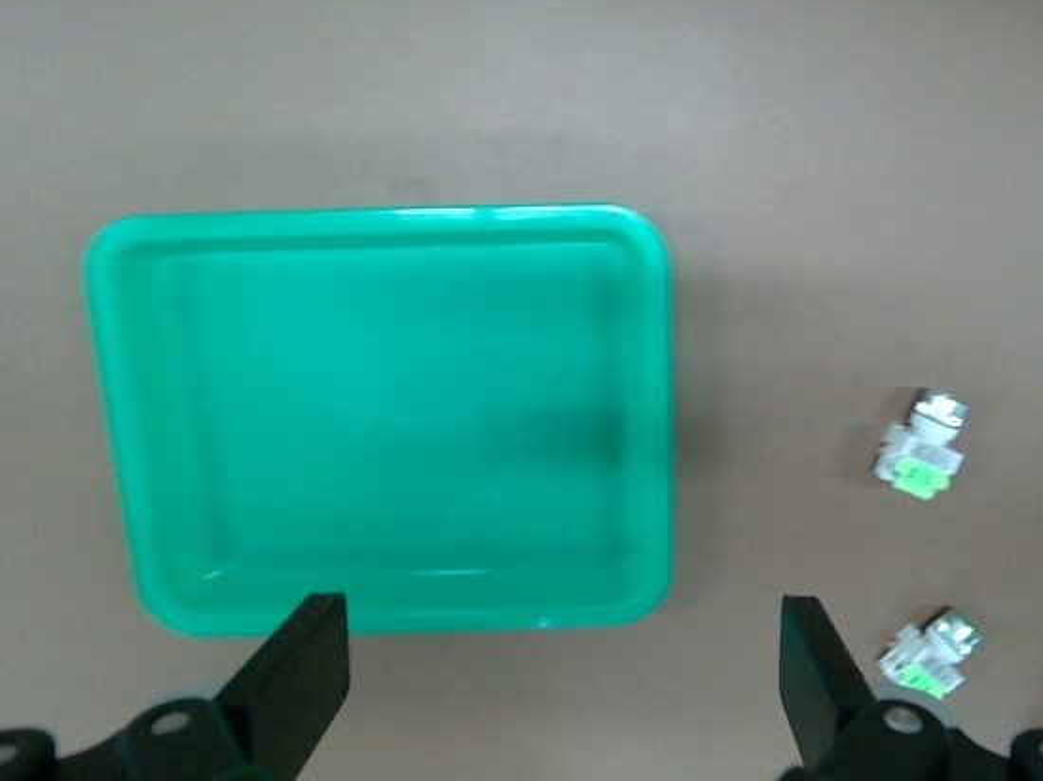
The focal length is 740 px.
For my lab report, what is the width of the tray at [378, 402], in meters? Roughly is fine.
0.33 m
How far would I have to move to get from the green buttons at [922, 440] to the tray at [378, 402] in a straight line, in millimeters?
343 mm
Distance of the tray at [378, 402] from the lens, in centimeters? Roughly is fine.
47 cm
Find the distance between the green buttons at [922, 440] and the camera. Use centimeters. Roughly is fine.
46 cm
